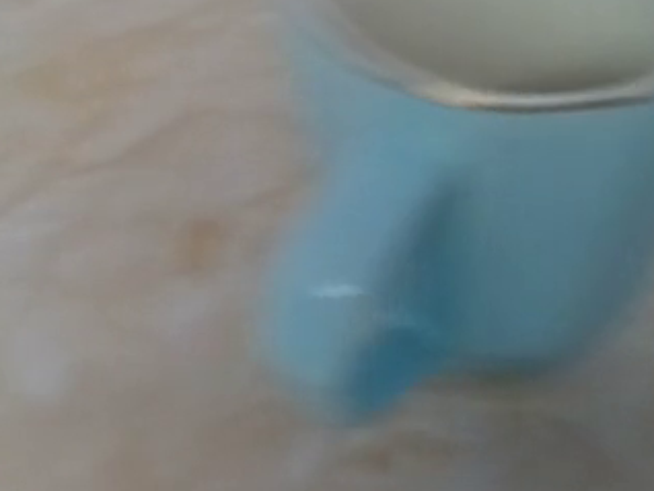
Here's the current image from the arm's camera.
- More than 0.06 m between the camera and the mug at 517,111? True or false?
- True.
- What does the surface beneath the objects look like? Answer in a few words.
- Beige with a marble-like pattern
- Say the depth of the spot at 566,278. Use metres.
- I'd estimate 0.194 m.
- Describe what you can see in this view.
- A light blue mug with a pale interior stands on a beige, marble-patterned surface, partly cut off by the right and top edges of the view. Its handle points towards the lower left. The picture is quite blurry.
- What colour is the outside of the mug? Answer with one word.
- Blue
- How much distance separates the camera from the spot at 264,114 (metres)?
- It's about 0.296 m away.
